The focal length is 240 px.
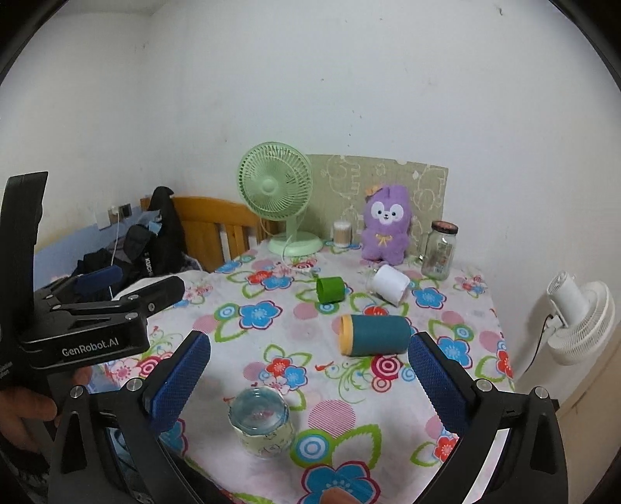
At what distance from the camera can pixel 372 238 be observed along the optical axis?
0.637 metres

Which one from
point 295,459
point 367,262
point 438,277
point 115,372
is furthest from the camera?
point 367,262

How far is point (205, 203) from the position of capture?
931mm

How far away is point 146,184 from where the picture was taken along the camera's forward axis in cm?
112.4

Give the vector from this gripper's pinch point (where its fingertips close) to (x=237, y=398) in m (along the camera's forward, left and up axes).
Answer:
(0.085, 0.075, -0.102)

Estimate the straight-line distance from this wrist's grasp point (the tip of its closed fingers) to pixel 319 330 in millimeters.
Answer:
293

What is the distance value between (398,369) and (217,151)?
958 mm

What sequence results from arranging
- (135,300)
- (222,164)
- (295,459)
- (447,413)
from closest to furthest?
(447,413)
(135,300)
(295,459)
(222,164)

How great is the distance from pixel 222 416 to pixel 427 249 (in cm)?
56.9

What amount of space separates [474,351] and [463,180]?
18.53 inches

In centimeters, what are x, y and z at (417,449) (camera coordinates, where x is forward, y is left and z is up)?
(20.1, -13.1, -22.0)

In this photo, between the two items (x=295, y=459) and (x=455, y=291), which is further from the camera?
(x=455, y=291)

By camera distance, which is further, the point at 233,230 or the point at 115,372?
the point at 233,230

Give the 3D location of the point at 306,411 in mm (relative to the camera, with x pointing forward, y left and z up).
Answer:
(268, 2, -188)

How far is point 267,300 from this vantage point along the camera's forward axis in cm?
49.7

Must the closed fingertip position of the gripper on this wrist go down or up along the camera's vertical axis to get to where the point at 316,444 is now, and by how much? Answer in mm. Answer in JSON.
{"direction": "down", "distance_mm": 174}

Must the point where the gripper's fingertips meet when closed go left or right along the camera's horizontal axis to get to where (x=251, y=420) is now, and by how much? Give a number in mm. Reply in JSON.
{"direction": "left", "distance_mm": 56}

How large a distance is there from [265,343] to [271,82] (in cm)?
80.7

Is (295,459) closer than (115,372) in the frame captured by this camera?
Yes

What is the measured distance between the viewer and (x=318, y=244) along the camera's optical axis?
739 millimetres

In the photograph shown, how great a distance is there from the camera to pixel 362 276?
58.3cm

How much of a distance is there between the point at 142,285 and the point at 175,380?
2.626 feet

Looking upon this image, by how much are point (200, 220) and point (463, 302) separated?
103.4cm

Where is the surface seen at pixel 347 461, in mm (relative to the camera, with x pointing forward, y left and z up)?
(201, -44, -221)

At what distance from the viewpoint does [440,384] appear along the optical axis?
7.6cm

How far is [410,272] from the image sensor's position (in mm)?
594

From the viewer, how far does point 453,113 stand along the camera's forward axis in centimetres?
47.4
